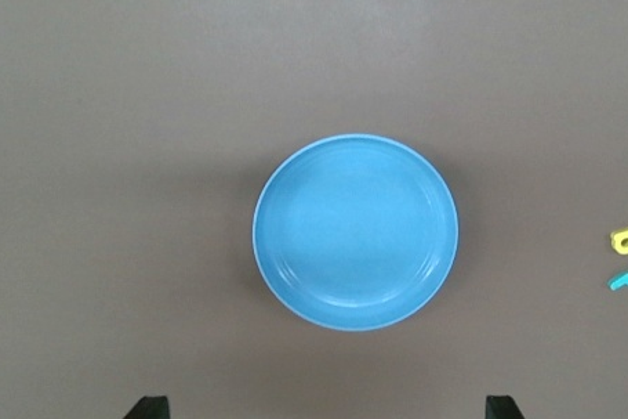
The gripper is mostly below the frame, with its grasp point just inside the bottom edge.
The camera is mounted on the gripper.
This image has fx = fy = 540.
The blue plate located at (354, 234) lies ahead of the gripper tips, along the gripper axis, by thirty-seven centimetres.
